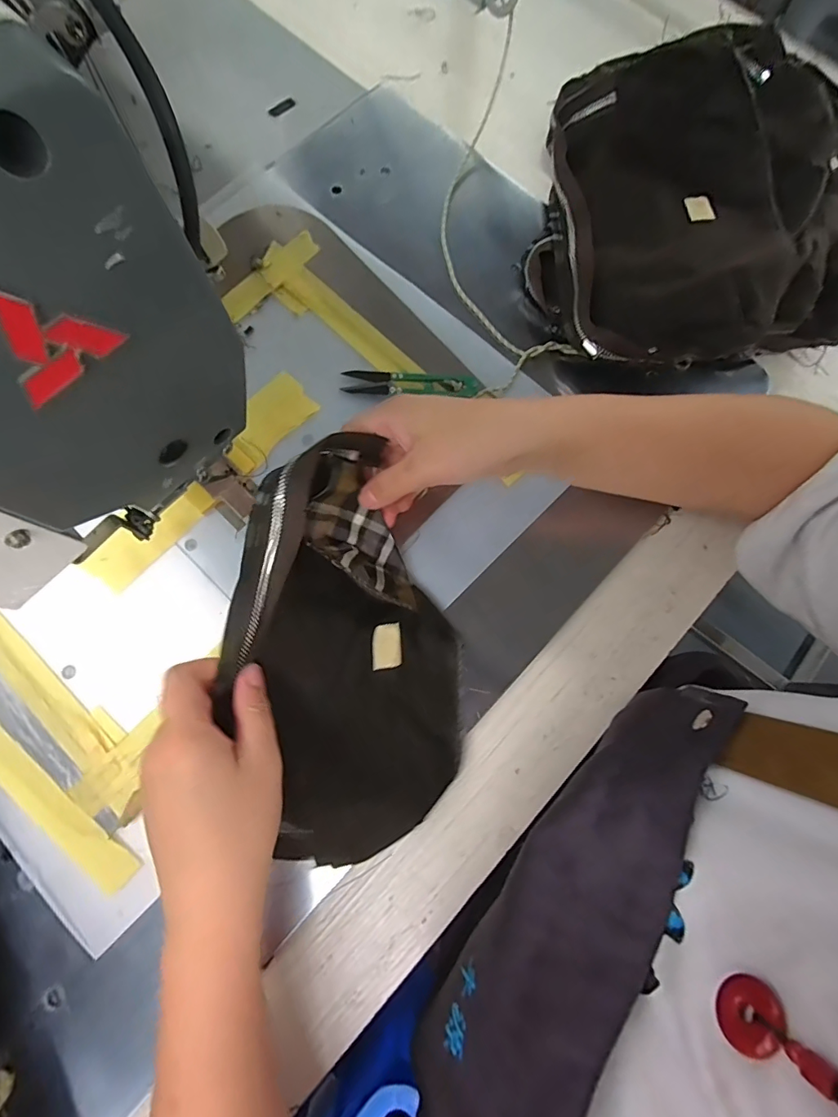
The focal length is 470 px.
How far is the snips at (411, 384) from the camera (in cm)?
37.1
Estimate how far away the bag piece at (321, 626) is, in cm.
29.2
